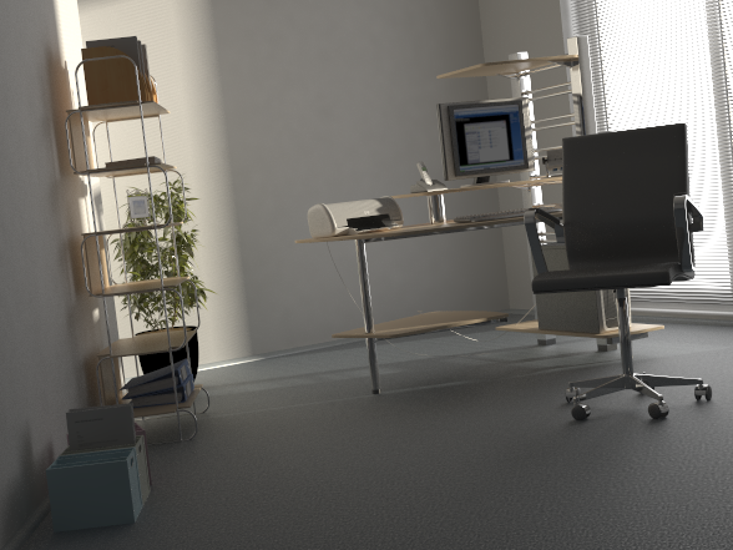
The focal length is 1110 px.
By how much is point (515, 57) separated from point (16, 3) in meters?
2.78

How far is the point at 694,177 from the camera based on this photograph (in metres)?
6.13

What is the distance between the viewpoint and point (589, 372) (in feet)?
16.6

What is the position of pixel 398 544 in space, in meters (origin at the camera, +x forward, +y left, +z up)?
(2.86, -0.08, -0.69)

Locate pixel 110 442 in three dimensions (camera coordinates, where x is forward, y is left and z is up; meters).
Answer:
(3.58, 0.84, -0.54)

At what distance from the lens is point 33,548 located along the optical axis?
10.4ft

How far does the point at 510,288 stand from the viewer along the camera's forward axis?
298 inches

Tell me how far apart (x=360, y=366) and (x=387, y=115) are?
1.91 m

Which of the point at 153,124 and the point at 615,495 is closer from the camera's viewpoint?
the point at 615,495

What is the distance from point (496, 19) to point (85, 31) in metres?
2.73

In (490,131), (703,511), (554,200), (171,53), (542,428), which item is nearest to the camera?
(703,511)

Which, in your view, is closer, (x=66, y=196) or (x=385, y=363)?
(x=66, y=196)

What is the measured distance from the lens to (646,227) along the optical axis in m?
4.31

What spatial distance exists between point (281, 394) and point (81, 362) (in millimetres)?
1163

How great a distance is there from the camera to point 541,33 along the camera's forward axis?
22.9 ft

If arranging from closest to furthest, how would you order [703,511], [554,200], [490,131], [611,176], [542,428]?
[703,511], [542,428], [611,176], [490,131], [554,200]

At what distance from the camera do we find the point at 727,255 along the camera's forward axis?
243 inches

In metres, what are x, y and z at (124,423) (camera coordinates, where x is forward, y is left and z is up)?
(3.58, 0.79, -0.48)

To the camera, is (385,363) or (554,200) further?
(554,200)

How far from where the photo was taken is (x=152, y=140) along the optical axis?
20.7ft

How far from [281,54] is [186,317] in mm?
1707

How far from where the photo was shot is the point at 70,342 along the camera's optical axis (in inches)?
169

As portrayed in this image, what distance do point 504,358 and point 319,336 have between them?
60.6 inches
